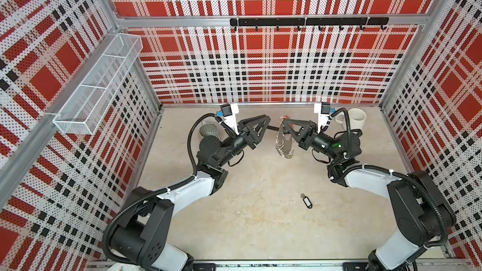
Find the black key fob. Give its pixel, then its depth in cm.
(305, 199), 90.8 cm
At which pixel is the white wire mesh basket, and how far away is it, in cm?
(103, 78), 80.3 cm
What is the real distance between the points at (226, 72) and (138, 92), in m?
0.422
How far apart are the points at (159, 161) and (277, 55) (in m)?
0.705
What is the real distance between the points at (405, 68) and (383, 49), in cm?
13.8
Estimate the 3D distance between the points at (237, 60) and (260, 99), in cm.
27.6
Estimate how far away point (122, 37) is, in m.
0.911
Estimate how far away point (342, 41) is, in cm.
102.5
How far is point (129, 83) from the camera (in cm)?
105.6
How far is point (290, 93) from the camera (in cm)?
127.1
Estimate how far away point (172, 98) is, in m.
1.268
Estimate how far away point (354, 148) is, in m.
0.646
